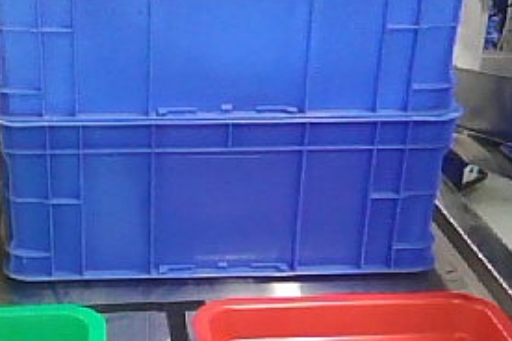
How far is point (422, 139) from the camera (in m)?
0.827
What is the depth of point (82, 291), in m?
0.861
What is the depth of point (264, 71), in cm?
79.4
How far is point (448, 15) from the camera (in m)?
0.789
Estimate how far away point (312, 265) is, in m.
0.874
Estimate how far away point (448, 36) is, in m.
0.793
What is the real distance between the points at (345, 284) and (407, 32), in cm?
24.3
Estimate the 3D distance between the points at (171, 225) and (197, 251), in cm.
3.7
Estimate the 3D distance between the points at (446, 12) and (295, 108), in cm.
15.2
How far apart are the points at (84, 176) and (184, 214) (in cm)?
10.0
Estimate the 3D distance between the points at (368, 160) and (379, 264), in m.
0.110
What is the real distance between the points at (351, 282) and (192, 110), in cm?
23.1
